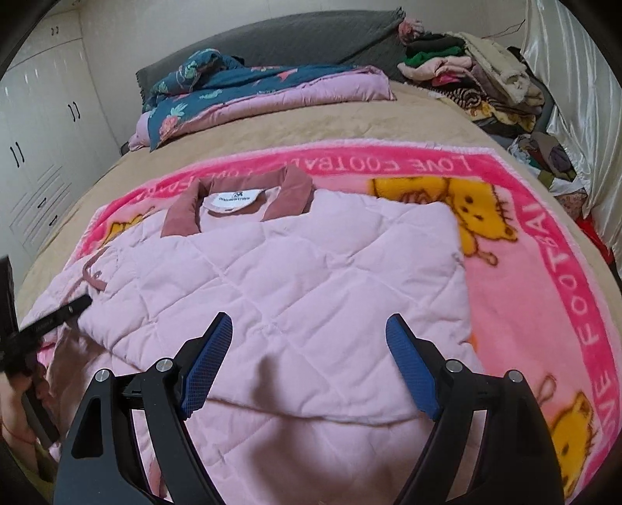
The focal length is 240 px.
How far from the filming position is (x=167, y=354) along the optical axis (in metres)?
0.15

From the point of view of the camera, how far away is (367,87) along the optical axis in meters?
0.81

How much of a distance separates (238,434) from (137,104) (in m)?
2.69

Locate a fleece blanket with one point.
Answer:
(537, 280)

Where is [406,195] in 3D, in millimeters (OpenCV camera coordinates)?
(142, -88, 323)

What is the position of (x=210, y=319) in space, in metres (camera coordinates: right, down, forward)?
(-0.073, 0.048, 0.160)

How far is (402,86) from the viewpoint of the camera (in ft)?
3.44

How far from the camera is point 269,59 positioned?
4.097 feet

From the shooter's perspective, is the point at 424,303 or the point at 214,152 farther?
the point at 214,152

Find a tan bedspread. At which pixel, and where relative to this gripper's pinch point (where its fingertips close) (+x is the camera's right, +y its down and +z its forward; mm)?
(350,117), offset (134, -492, 557)

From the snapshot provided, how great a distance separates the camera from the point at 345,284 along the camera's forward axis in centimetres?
17.5

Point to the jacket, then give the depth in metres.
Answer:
(280, 280), 0.180 metres

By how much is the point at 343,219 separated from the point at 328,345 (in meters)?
0.12

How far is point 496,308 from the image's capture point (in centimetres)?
18.8

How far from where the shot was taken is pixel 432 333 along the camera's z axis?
144 mm

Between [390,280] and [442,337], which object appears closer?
[442,337]

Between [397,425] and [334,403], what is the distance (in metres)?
0.05

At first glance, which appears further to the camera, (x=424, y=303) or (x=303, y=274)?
(x=303, y=274)

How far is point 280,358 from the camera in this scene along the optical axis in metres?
0.14

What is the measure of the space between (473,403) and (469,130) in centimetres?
79.5
